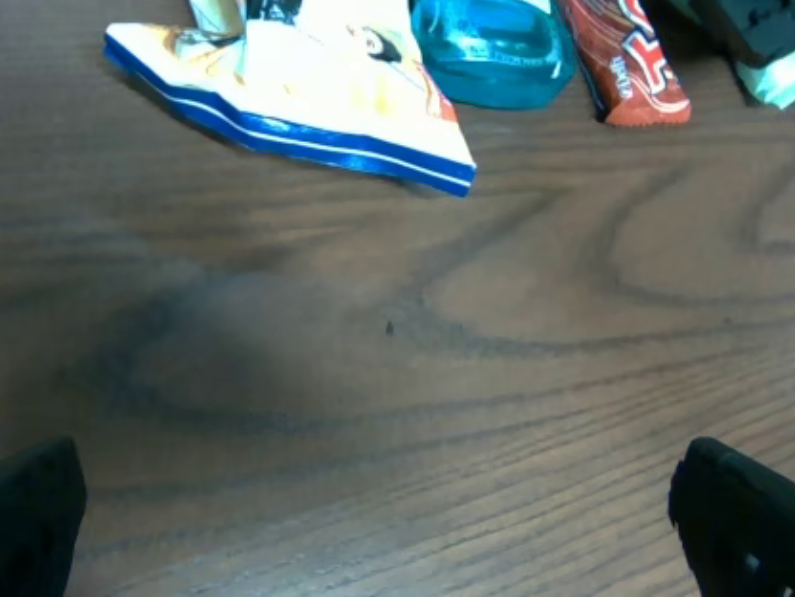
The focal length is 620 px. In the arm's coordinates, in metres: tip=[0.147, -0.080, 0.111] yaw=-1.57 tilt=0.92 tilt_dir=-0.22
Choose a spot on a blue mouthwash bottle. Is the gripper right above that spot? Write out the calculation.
Blue mouthwash bottle: at (492, 33)
Where the gripper would land: (262, 508)
Offset right in the picture ≈ 0.079 m
Offset up in the picture ≈ 0.194 m
Picture right, in the arm's axes = (cos(yaw), sin(yaw)) = (cos(-1.57), sin(-1.57)) = (0.001, -1.000)
Picture up, in the arm's axes = (-sin(yaw), cos(yaw)) = (1.000, 0.001)
Move = offset right × picture right + offset up × picture up = 0.079 × (0.001, -1.000) + 0.194 × (1.000, 0.001) = (0.194, -0.079) m
Goal = tip + move = (0.147, -0.080) + (0.194, -0.079) = (0.341, -0.159) m
Distance to move = √(0.194² + (-0.079)²) = 0.209 m
Lined up (within 0.02 m)? 0.209 ≥ 0.02, so no
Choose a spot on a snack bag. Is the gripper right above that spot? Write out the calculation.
Snack bag: at (291, 73)
Where the gripper would land: (262, 508)
Offset right in the picture ≈ -0.010 m (measured in the arm's xy plane; from this camera angle, the point appears right of the landing spot)
Offset up in the picture ≈ 0.127 m
Picture right, in the arm's axes = (cos(yaw), sin(yaw)) = (cos(-1.57), sin(-1.57)) = (0.001, -1.000)
Picture up, in the arm's axes = (-sin(yaw), cos(yaw)) = (1.000, 0.001)
Move = offset right × picture right + offset up × picture up = -0.010 × (0.001, -1.000) + 0.127 × (1.000, 0.001) = (0.127, 0.010) m
Goal = tip + move = (0.147, -0.080) + (0.127, 0.010) = (0.274, -0.070) m
Distance to move = √(0.127² + 0.010²) = 0.127 m
Lined up (within 0.02 m)? 0.127 ≥ 0.02, so no
